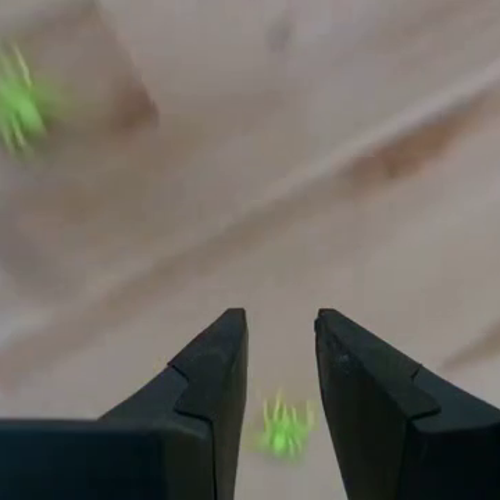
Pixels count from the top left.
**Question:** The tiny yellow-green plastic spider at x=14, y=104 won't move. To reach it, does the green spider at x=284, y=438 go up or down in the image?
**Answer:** up

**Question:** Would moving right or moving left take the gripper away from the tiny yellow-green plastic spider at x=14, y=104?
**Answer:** right

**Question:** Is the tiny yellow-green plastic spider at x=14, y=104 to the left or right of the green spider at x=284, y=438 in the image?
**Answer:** left

